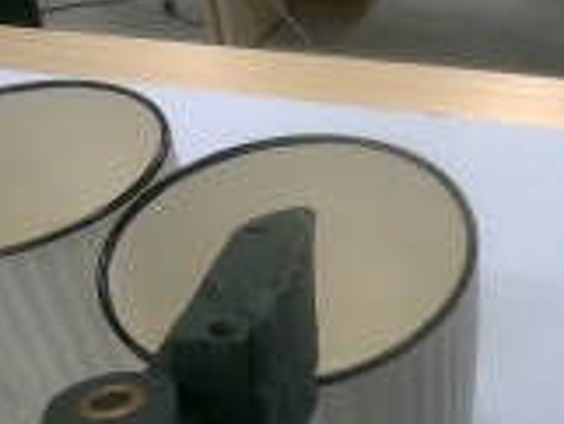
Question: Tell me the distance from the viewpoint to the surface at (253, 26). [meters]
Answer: I'd estimate 2.028 m.

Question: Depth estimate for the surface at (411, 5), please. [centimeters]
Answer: Around 217.6 cm.

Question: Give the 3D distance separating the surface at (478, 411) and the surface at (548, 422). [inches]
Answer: About 0.9 in apart.

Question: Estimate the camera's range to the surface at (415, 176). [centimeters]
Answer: Roughly 19.7 cm.

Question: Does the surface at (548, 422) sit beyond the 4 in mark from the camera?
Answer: yes

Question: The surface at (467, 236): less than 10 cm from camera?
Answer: no

